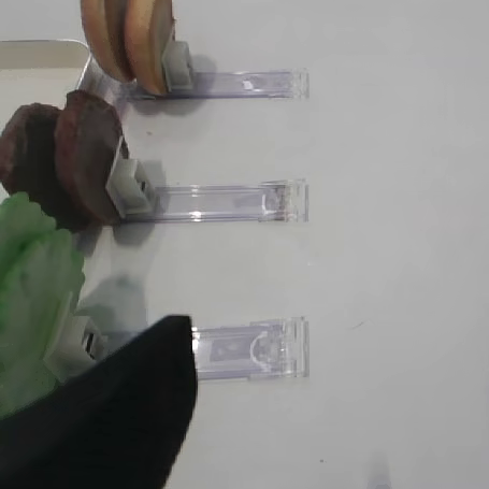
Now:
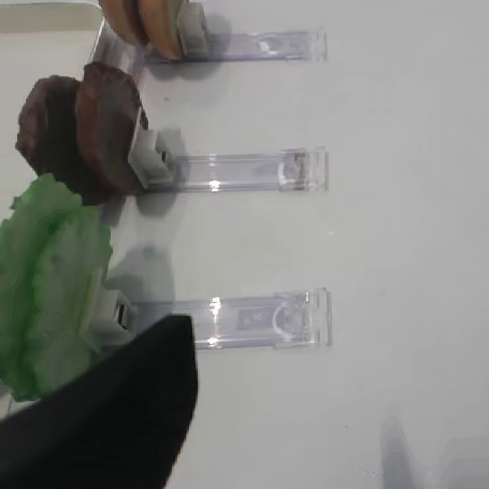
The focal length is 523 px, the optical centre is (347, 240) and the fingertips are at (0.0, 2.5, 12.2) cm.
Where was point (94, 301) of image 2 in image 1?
[61, 326]
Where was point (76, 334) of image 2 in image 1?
[40, 359]
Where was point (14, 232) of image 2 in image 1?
out of view
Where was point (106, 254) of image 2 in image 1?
[78, 281]
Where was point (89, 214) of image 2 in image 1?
[63, 236]
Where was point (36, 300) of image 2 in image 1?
[1, 317]
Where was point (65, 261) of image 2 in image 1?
[33, 280]
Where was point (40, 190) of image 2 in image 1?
[13, 208]
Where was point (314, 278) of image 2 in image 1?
[293, 306]
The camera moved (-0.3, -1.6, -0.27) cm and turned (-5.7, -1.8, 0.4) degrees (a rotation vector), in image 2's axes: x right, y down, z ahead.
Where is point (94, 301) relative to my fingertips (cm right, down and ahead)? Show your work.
In image 1: (61, 326)
Lens distortion: small
Corrected for the turn = (61, 326) rotated by (5.7, 1.8, -0.4) degrees = (85, 274)
Shift in y = 274 − 301 = -27 px
Pixels from centre = 274 − 240 = 34 px
Depth = (focal length × move down − pixels from centre × move ahead) ÷ shift = (523 × (-1.6) − 34 × (-0.27)) ÷ (-27) = (-836.8 − (-9.18)) ÷ (-27) = -827.62 ÷ (-27) = 30.7 cm
Right of the camera ≈ -14.7 cm
Down from the camera ≈ 3.5 cm
Offset = (right, down, depth) − fingertips = (-14.7, 3.5, 30.7) − (0.0, 2.5, 12.2) = (-14.7, 1.0, 18.5) cm
Between the fingers? no
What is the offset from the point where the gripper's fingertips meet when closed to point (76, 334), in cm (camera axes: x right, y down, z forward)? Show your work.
In image 1: (40, 359)
Lens distortion: small
Corrected for the turn = (40, 359) rotated by (5.7, 1.8, -0.4) degrees = (67, 306)
Shift in y = 306 − 334 = -28 px
Pixels from centre = 306 − 240 = 66 px
Depth = (focal length × move down − pixels from centre × move ahead) ÷ shift = (523 × (-1.6) − 66 × (-0.27)) ÷ (-28) = (-836.8 − (-17.82)) ÷ (-28) = -818.98 ÷ (-28) = 29.2 cm
Right of the camera ≈ -14.9 cm
Down from the camera ≈ 5.2 cm
Offset = (right, down, depth) − fingertips = (-14.9, 5.2, 29.2) − (0.0, 2.5, 12.2) = (-14.9, 2.7, 17.0) cm
Between the fingers? no
